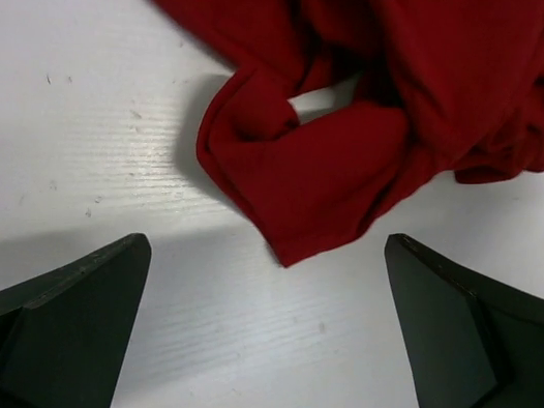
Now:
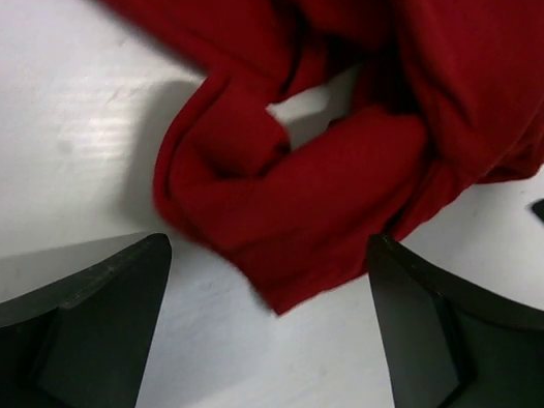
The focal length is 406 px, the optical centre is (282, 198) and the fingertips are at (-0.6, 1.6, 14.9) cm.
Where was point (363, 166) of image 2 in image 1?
[355, 142]
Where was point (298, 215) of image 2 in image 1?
[301, 174]
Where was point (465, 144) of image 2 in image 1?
[439, 131]
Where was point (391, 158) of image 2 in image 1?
[378, 139]
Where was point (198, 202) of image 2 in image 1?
[228, 155]
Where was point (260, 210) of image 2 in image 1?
[272, 166]
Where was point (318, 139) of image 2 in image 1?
[319, 119]
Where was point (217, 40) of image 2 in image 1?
[248, 47]
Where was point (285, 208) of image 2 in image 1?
[291, 166]
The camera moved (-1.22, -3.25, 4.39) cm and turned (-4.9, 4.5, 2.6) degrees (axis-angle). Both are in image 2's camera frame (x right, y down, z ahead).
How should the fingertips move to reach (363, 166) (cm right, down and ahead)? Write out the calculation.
In image 1: (355, 142)
Lens distortion: small
Corrected for the turn = (355, 142) rotated by (4.9, -4.5, -2.6) degrees = (320, 104)
Shift in y = 104 - 166 = -62 px
Pixels from centre = 104 - 198 = -94 px
Depth = (focal length * move down - pixels from centre * move ahead) / shift = (406 * (-3.25) - (-94) * 4.39) / (-62) = (-1319.5 - (-412.66)) / (-62) = -906.84 / (-62) = 14.6 cm
Right of the camera = (x - centre x) * depth / focal length = (363 - 282) * 14.6 / 406 = 2.9 cm
Down from the camera = (y - centre y) * depth / focal length = (166 - 198) * 14.6 / 406 = -1.2 cm
From the fingertips = (right, down, depth) - fingertips = (2.9, -1.2, 14.6) - (-0.6, 1.6, 14.9) = (3.5, -2.8, -0.3) cm
Between the fingers? no
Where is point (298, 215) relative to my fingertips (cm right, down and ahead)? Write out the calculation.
In image 1: (301, 174)
Lens distortion: small
Corrected for the turn = (301, 174) rotated by (4.9, -4.5, -2.6) degrees = (267, 139)
Shift in y = 139 - 215 = -76 px
Pixels from centre = 139 - 198 = -59 px
Depth = (focal length * move down - pixels from centre * move ahead) / shift = (406 * (-3.25) - (-59) * 4.39) / (-76) = (-1319.5 - (-259.01)) / (-76) = -1060.49 / (-76) = 14.0 cm
Right of the camera = (x - centre x) * depth / focal length = (298 - 282) * 14.0 / 406 = 0.6 cm
Down from the camera = (y - centre y) * depth / focal length = (215 - 198) * 14.0 / 406 = 0.6 cm
From the fingertips = (right, down, depth) - fingertips = (0.6, 0.6, 14.0) - (-0.6, 1.6, 14.9) = (1.2, -1.0, -0.9) cm
Between the fingers? maybe
